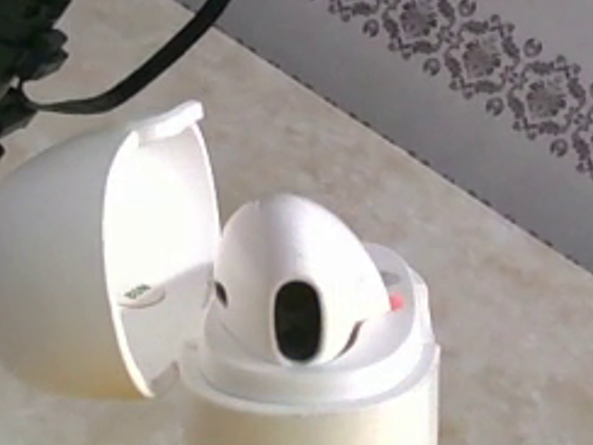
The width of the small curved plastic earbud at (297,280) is 0.012 m.
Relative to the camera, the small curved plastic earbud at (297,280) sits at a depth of 0.070 m.
